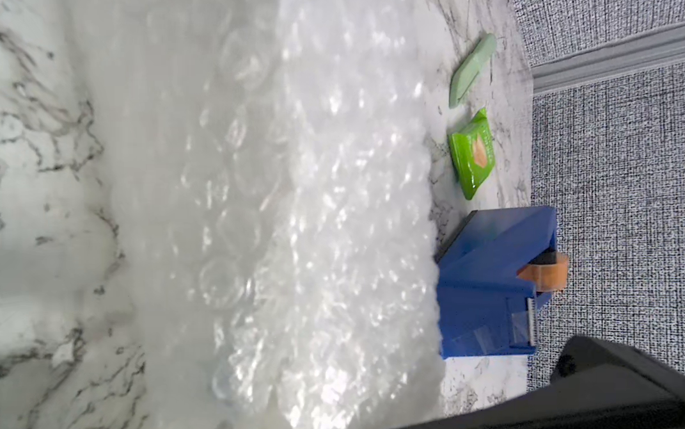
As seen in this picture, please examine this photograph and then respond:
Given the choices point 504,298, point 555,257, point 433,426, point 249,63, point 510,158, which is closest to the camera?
point 249,63

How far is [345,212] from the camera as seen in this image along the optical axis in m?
0.09

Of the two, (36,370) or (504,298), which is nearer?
(36,370)

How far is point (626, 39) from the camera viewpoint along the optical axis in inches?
31.21

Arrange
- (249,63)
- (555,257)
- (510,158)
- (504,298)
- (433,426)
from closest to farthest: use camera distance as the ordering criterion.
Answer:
1. (249,63)
2. (433,426)
3. (504,298)
4. (555,257)
5. (510,158)

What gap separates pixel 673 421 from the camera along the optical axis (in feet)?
0.34

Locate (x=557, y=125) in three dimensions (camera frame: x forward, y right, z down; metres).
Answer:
(0.824, 0.344, -0.131)

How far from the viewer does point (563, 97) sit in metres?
0.83

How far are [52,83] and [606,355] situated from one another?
6.10 inches

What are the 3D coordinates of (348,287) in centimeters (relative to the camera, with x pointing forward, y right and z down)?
(9.3, 0.1, 1.5)

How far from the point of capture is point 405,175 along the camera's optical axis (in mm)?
106

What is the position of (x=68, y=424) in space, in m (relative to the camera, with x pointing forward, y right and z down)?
(0.089, -0.067, 0.048)

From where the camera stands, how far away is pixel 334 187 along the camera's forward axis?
0.285 feet

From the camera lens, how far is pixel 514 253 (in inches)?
12.77

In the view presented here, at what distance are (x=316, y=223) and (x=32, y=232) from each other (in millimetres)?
66

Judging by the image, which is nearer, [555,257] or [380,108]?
[380,108]

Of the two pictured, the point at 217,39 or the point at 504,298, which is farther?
the point at 504,298

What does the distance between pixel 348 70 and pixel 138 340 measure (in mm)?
85

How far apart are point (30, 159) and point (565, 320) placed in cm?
78.7

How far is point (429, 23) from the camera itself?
0.35 m

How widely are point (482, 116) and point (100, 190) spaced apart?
37.5 cm

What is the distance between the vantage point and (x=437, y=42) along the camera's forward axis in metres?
0.36

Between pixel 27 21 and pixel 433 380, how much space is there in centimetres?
13.1
